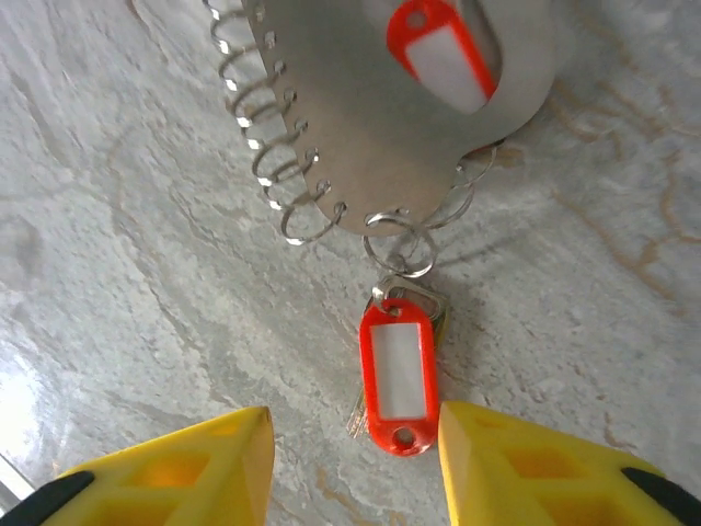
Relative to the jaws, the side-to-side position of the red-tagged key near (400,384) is 14 millimetres right.
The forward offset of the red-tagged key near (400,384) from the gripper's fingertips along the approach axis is 33 millimetres.
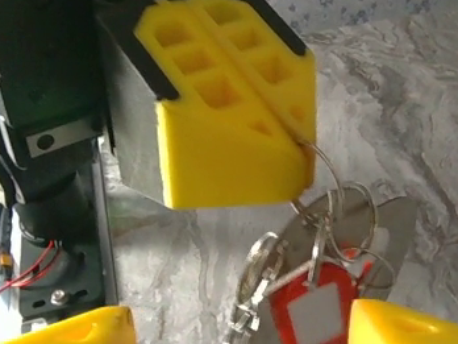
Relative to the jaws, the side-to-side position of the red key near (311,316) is 18 millimetres right.
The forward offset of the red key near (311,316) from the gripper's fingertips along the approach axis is 30 millimetres.
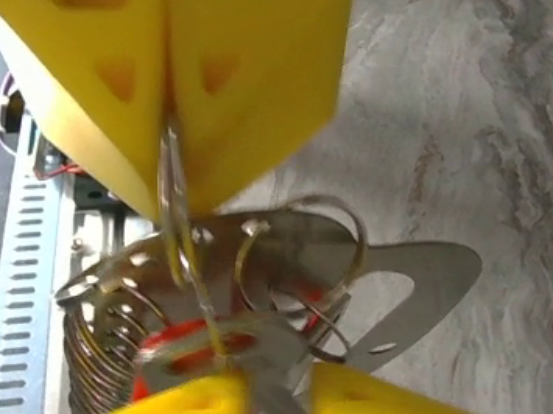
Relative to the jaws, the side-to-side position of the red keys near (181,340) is 15 millimetres left.
